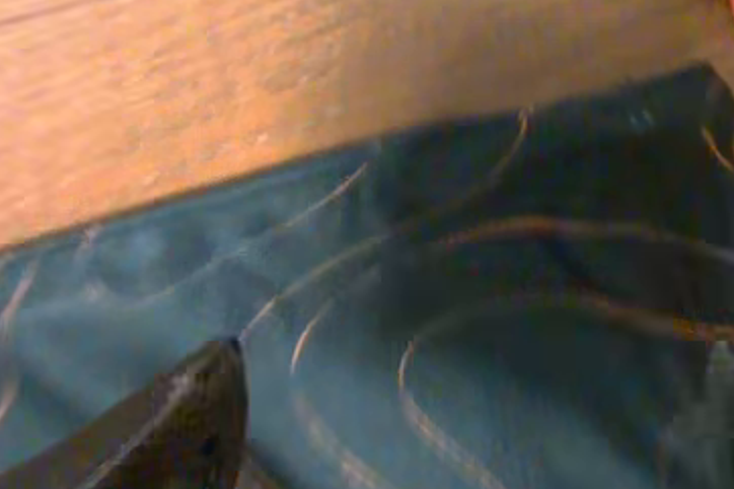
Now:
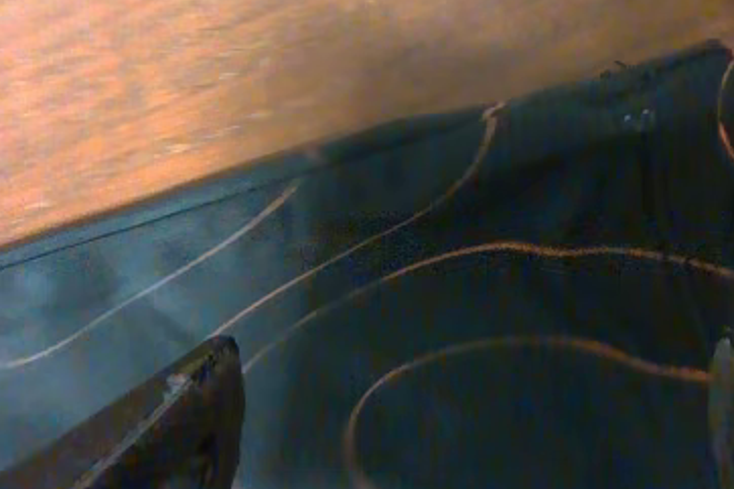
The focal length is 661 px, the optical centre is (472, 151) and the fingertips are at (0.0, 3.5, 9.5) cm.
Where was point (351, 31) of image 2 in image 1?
[409, 44]
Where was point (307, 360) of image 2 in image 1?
[372, 306]
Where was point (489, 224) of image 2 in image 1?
[521, 202]
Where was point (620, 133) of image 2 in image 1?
[627, 133]
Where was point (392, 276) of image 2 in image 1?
[441, 242]
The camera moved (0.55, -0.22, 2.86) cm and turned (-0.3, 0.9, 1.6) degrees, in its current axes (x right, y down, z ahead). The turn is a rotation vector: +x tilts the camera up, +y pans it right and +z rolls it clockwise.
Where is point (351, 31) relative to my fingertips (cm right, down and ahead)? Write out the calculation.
Same point in image 1: (409, 44)
Lens distortion: small
Corrected for the turn = (409, 44) rotated by (0.3, -0.9, -1.6) degrees = (395, 42)
Shift in x = 395 − 351 = 44 px
Pixels from centre = 395 − 472 = -77 px
Depth = (focal length × move right − pixels from centre × move ahead) ÷ shift = (661 × 0.55 − (-77) × 2.86) ÷ 44 = (363.55 − (-220.22)) ÷ 44 = 583.77 ÷ 44 = 13.3 cm
Right of the camera = (x − centre x) × depth ÷ focal length = (351 − 472) × 13.3 ÷ 661 = -2.4 cm
Down from the camera = (y − centre y) × depth ÷ focal length = (31 − 151) × 13.3 ÷ 661 = -2.4 cm
From the fingertips = (right, down, depth) − fingertips = (-2.4, -2.4, 13.3) − (0.0, 3.5, 9.5) = (-2.4, -5.9, 3.8) cm
If I closed now, would that point be between the fingertips? no
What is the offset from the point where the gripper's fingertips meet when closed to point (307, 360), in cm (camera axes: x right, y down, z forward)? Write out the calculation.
Same point in image 1: (372, 306)
Lens distortion: small
Corrected for the turn = (372, 306) rotated by (0.3, -0.9, -1.6) degrees = (366, 306)
Shift in x = 366 − 307 = 59 px
Pixels from centre = 366 − 472 = -106 px
Depth = (focal length × move right − pixels from centre × move ahead) ÷ shift = (661 × 0.55 − (-106) × 2.86) ÷ 59 = (363.55 − (-303.16)) ÷ 59 = 666.71 ÷ 59 = 11.3 cm
Right of the camera = (x − centre x) × depth ÷ focal length = (307 − 472) × 11.3 ÷ 661 = -2.8 cm
Down from the camera = (y − centre y) × depth ÷ focal length = (360 − 151) × 11.3 ÷ 661 = 3.6 cm
From the fingertips = (right, down, depth) − fingertips = (-2.8, 3.6, 11.3) − (0.0, 3.5, 9.5) = (-2.8, 0.1, 1.8) cm
If I closed now, would that point be between the fingertips? no
